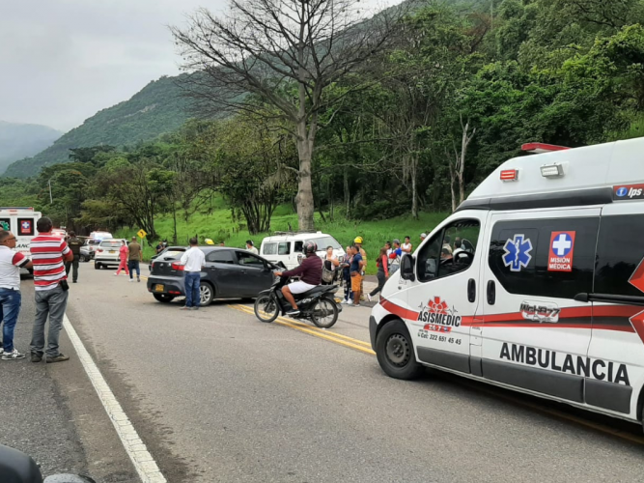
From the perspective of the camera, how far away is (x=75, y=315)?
12.5m

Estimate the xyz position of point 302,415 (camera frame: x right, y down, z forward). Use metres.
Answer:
(-0.19, 1.69, 5.47)

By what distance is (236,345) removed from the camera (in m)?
9.15

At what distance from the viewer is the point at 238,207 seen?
160 feet

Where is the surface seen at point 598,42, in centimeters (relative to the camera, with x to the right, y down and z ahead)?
(1219, -881, 2526)

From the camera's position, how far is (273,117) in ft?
93.4

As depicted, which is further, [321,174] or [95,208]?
[95,208]

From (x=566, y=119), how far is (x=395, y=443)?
29813 mm

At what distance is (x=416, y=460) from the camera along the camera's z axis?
443 cm

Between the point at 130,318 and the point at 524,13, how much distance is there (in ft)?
154

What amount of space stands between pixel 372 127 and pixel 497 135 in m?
10.9

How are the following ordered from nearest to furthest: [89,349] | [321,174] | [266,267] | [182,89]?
[89,349]
[266,267]
[182,89]
[321,174]

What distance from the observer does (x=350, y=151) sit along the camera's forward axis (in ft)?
147

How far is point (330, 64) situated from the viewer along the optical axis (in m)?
26.8

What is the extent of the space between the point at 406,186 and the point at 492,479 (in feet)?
146

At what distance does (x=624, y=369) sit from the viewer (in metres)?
4.57

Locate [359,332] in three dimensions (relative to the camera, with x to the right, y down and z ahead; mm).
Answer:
(709, 1725, 10687)

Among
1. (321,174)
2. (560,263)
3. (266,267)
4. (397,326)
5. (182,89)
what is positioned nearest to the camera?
(560,263)

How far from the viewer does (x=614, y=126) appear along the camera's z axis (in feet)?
102

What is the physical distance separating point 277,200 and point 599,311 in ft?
145

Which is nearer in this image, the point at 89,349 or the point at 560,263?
the point at 560,263

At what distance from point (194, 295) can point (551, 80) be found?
91.9 feet

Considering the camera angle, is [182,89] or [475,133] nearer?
[182,89]
